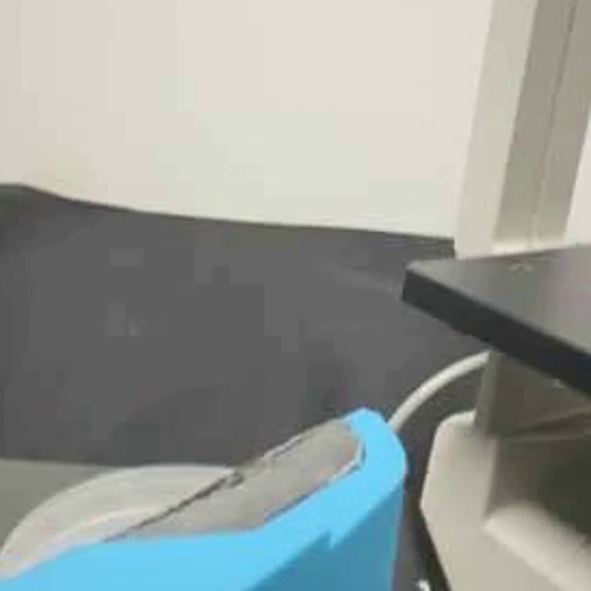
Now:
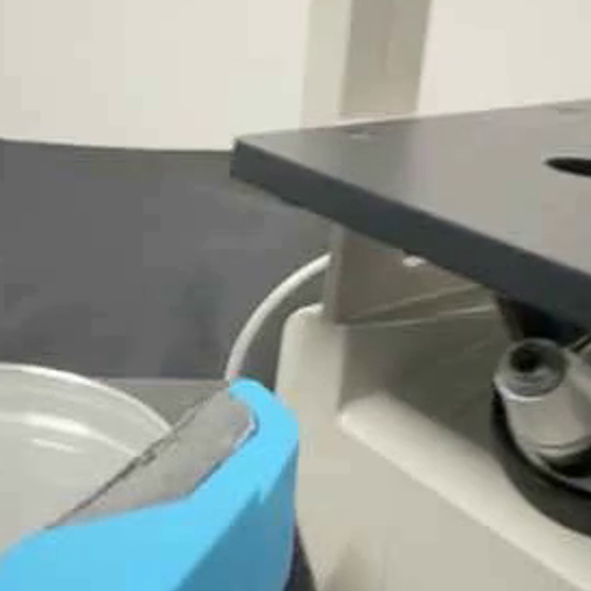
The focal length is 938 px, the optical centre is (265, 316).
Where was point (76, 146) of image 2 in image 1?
[207, 221]
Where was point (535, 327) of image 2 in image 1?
out of view
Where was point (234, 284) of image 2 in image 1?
[360, 367]
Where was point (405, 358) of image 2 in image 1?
[552, 469]
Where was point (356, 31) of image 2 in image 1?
[514, 162]
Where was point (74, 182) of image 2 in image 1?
[207, 258]
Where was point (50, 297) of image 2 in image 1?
[188, 371]
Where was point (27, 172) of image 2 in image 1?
[163, 246]
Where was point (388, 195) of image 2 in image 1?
[557, 333]
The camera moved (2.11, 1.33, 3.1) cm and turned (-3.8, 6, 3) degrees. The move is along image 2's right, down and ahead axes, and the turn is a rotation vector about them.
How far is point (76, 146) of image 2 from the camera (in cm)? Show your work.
Same point in image 1: (207, 221)
Lens distortion: small
With the camera's turn undone = (207, 221) rotated by (3.8, -6, -3) degrees = (100, 162)
Shift in x = 100 - 76 = 24 px
Pixels from centre = 100 - 265 = -165 px
Depth = (focal length * move right - pixels from centre * move ahead) / shift = (938 * 2.11 - (-165) * 3.1) / 24 = (1979.18 - (-511.5)) / 24 = 2490.68 / 24 = 103.8 cm
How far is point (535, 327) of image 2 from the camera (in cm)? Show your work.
Same point in image 1: out of view, so can't triangulate
Depth by eye ~ 26.3 cm
